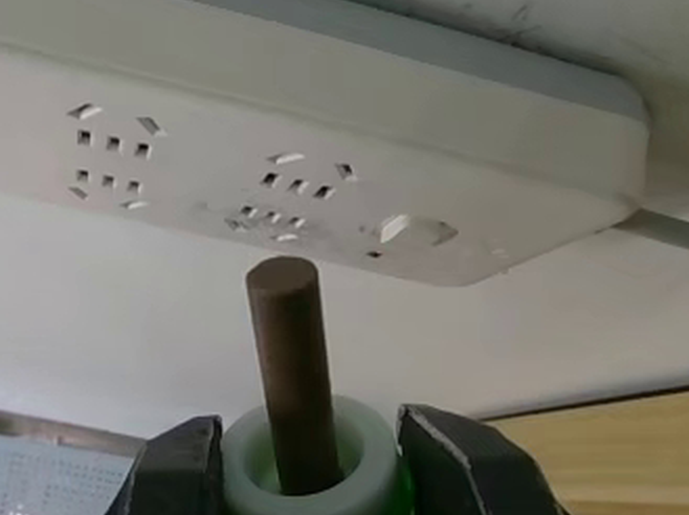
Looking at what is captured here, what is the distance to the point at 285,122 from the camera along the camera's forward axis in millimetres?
158

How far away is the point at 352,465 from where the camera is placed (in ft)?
0.31

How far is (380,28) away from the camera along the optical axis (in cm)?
16.1

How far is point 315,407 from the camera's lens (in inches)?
3.47

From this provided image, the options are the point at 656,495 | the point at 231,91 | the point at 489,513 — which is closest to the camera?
the point at 489,513

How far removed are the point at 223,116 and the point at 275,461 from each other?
84 mm

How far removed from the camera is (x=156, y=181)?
0.19m

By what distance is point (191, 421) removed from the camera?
9.1 cm

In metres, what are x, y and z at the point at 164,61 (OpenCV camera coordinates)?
(-0.032, -0.035, 0.148)

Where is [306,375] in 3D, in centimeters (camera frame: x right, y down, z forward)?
(-0.4, 1.3, 8.6)

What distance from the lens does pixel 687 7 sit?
0.527ft

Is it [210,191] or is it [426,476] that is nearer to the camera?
[426,476]

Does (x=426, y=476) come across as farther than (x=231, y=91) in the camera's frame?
No

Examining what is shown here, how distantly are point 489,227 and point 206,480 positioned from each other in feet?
0.43

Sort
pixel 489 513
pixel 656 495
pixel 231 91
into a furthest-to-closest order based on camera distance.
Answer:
1. pixel 656 495
2. pixel 231 91
3. pixel 489 513

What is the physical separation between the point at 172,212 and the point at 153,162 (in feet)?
0.11

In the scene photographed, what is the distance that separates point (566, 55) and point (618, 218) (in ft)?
0.12

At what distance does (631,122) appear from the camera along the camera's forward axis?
6.81 inches

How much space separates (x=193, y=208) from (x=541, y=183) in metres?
0.09

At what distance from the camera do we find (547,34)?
6.77 inches

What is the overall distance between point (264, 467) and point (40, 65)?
90 mm

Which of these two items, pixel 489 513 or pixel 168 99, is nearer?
pixel 489 513

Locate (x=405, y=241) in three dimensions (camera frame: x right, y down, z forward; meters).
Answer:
(0.015, -0.003, 0.215)
